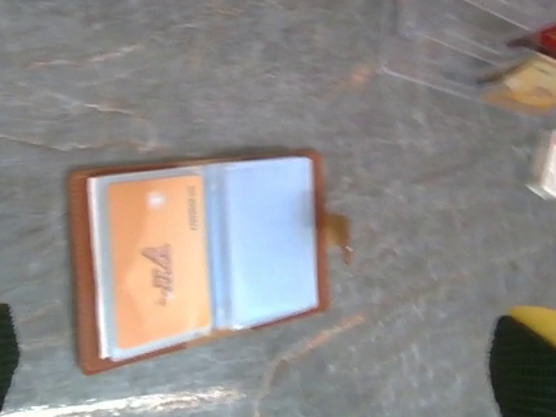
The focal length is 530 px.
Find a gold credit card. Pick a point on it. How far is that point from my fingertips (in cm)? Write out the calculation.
Where the fingertips would meet: pixel (253, 329), depth ~ 9.4 cm
Gold credit card: pixel (156, 221), depth ~ 27.9 cm
Ahead = object depth - fingertip depth = 27.9 - 9.4 = 18.5 cm
Right of the fingertips ~ -4.9 cm
Down from the fingertips ~ 1.1 cm
Straight-line distance = sqrt(ahead**2 + right**2 + down**2) = sqrt(18.5**2 + (-4.9)**2 + 1.1**2) = 19.2 cm
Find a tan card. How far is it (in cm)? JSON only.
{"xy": [542, 84], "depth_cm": 41.6}
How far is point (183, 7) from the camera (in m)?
0.298
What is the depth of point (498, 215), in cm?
44.4
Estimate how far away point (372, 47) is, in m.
0.371
